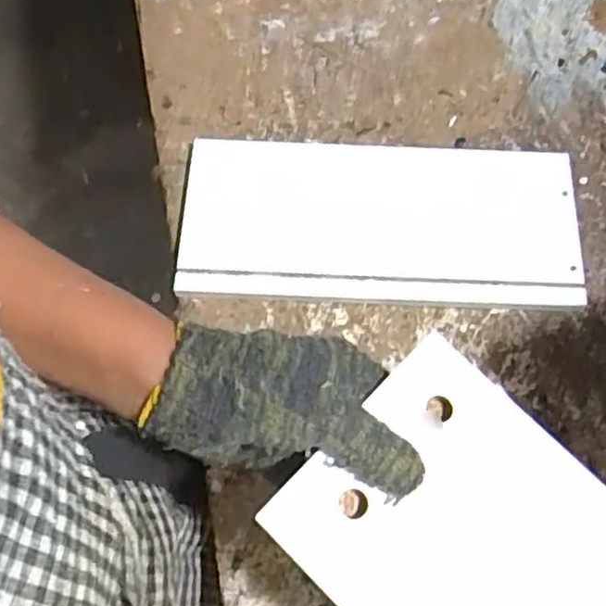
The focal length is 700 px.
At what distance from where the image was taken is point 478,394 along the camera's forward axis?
14.19 inches

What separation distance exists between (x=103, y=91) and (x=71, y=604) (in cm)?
137.8

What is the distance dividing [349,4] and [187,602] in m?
0.489

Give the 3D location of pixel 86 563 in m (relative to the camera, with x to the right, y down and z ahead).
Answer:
(-0.080, 0.096, 0.265)

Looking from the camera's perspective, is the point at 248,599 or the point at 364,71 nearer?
the point at 248,599

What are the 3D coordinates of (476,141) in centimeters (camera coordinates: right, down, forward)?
(13.8, -12.8, 54.4)

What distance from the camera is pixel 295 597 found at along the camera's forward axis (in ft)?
1.441

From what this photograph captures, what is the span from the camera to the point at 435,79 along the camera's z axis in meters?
0.565

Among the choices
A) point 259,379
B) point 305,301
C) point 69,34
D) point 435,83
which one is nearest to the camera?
point 259,379

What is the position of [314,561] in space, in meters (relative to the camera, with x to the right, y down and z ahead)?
(0.006, 0.121, 0.332)

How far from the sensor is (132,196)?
153.4 centimetres

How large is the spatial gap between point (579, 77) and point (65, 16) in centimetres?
124.6

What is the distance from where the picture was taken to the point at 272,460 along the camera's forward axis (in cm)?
37.0

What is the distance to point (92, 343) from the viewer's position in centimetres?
33.5

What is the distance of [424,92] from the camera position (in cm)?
56.5

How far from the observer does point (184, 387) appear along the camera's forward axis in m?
0.323

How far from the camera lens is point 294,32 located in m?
0.592

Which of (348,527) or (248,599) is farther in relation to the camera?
(248,599)

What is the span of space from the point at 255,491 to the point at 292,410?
17.2 centimetres

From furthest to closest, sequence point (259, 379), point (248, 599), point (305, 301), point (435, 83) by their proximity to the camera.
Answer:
point (435, 83) > point (305, 301) > point (248, 599) > point (259, 379)

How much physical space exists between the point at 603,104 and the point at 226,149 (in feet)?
0.996

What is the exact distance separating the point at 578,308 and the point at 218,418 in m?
0.292

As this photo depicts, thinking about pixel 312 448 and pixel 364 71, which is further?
pixel 364 71
